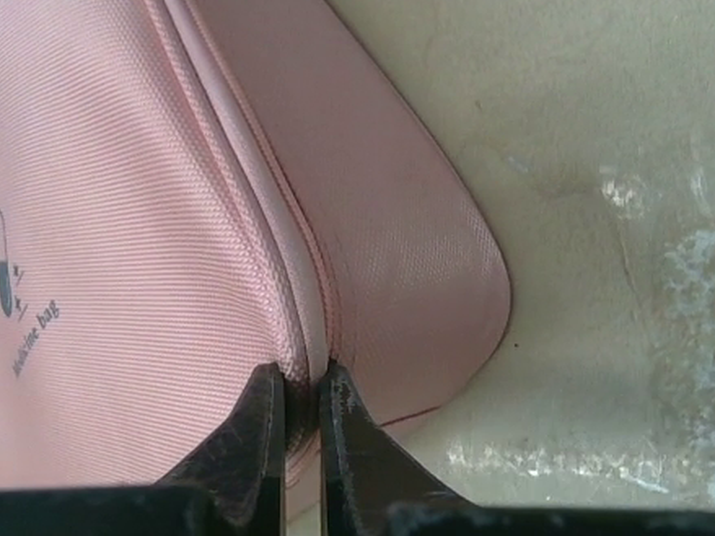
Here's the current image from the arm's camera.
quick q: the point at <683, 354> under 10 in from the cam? Yep.
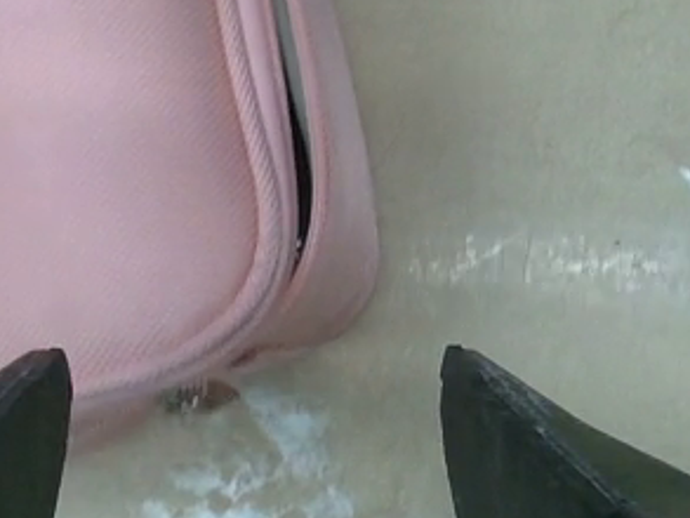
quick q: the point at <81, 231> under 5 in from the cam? Nope.
